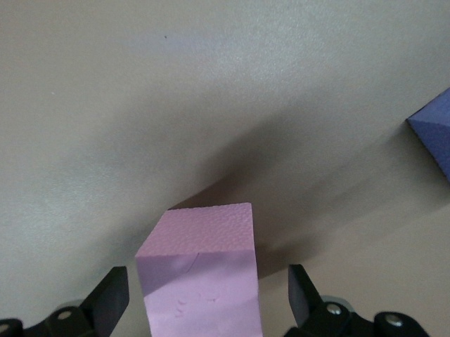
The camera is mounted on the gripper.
### Could you tell me how far to the left or right the purple block at [430, 122] is from the fingers? No need to be exact.
Approximately 12 cm right.

### to get to the pink block at [195, 261], which way does the gripper go and how far on each axis
No need to be exact.
Move 0 cm left, 2 cm up and 3 cm back.

### up or down in the cam view to aim at the purple block at [430, 122]
Up, as the camera sees it.

